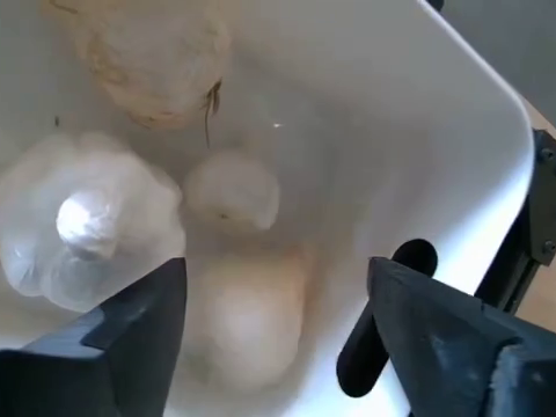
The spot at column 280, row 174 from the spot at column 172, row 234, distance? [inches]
~2.4 in
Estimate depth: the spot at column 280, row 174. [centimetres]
~16.3 cm
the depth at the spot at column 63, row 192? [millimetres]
~99 mm
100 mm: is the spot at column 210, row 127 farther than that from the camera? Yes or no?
Yes
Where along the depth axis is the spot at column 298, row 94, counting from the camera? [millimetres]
~146 mm
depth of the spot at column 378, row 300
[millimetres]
~101 mm
